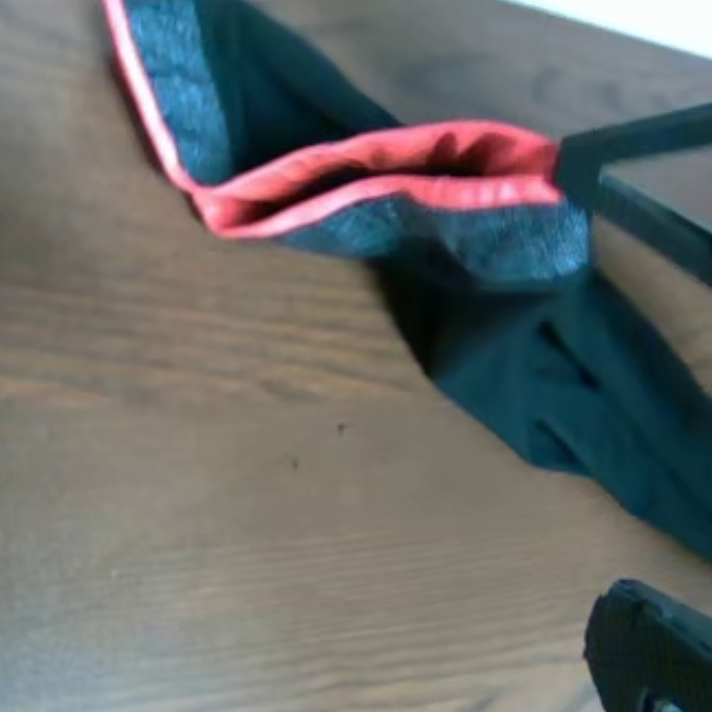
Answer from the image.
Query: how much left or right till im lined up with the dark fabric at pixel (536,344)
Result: 19.5 centimetres right.
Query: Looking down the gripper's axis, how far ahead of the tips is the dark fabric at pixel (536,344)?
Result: Approx. 38.2 centimetres.
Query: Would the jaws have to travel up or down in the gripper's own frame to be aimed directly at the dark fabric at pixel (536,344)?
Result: Down.
